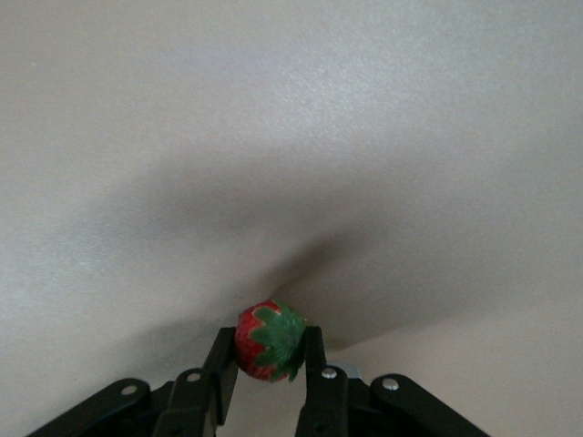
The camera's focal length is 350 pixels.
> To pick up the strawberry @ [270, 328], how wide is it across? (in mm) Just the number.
27
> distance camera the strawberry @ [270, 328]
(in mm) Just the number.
138
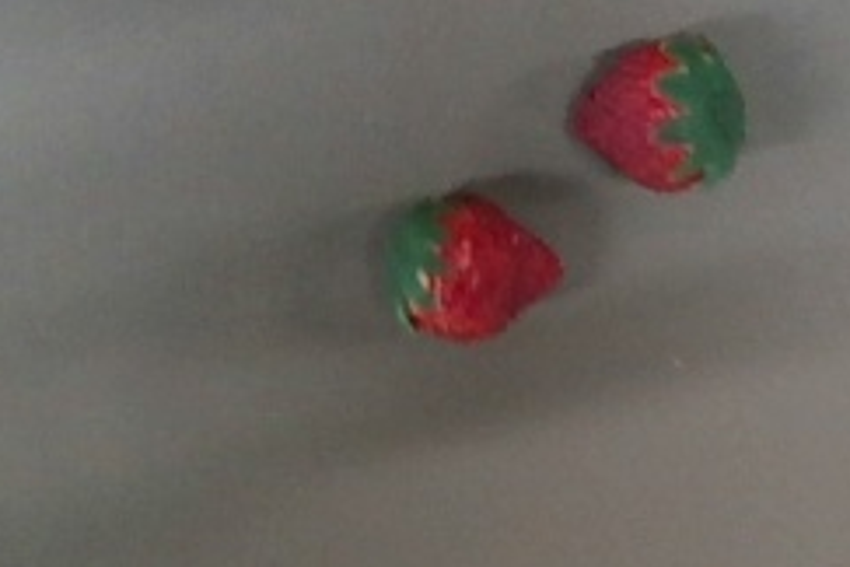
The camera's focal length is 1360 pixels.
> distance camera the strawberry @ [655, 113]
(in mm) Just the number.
281
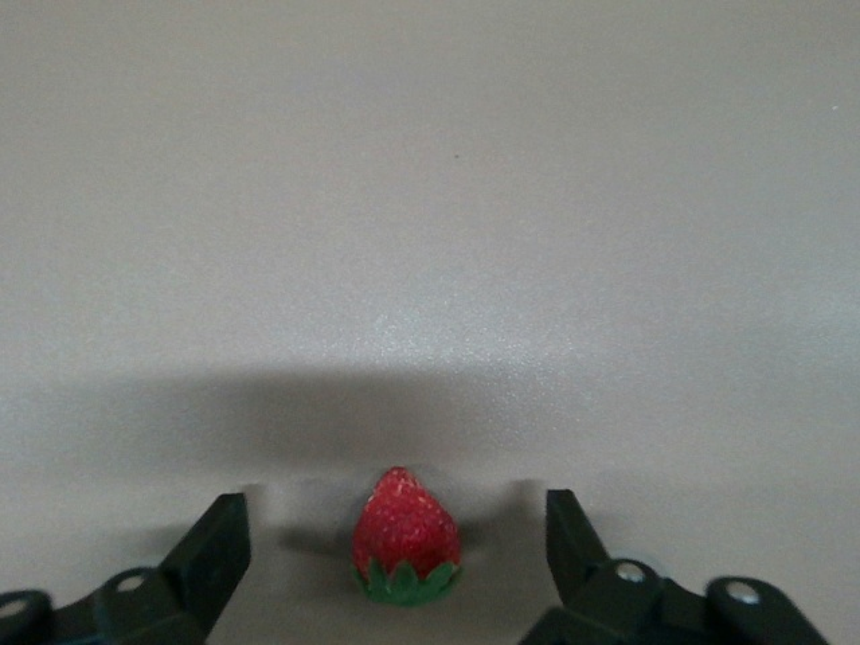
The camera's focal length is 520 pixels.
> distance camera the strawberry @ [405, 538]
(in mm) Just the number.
147
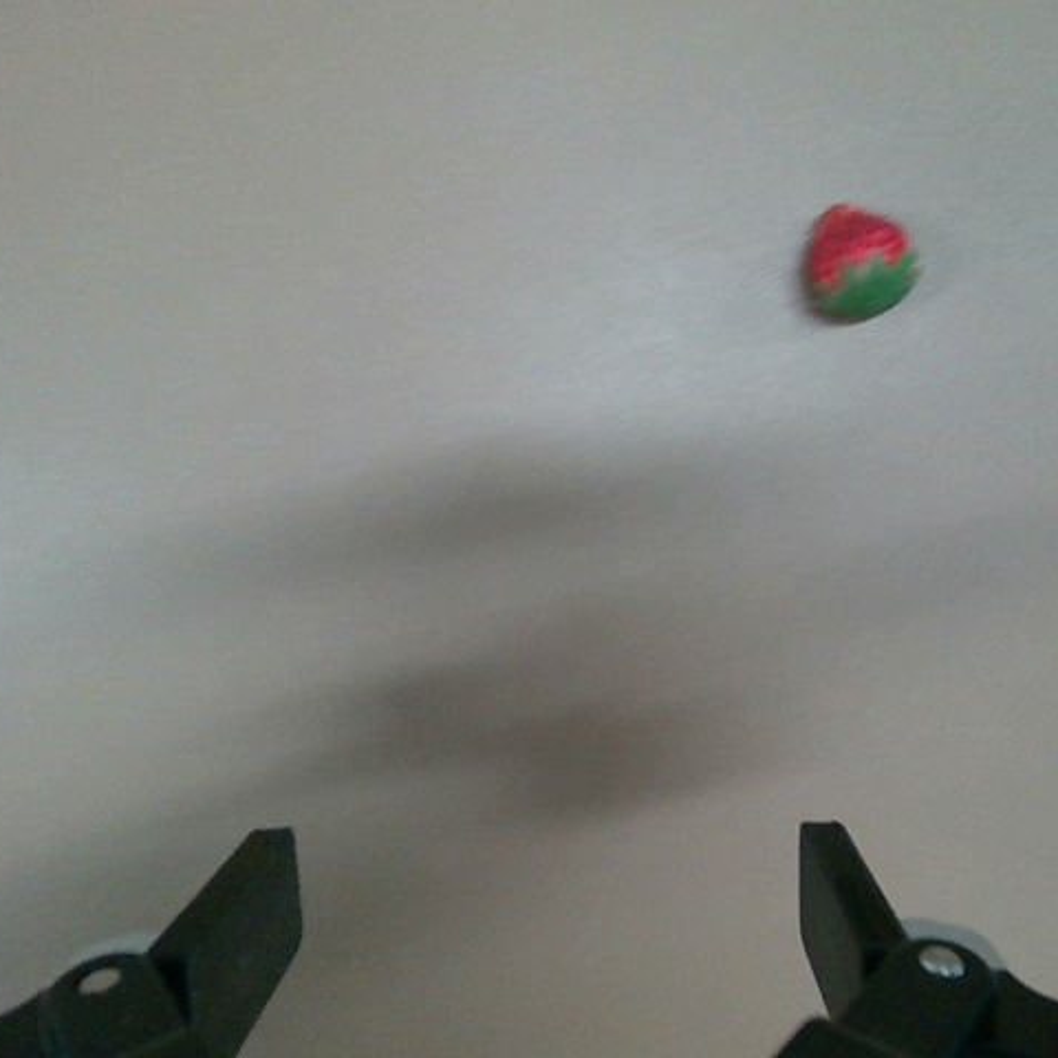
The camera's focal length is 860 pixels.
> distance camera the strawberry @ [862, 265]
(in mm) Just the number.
266
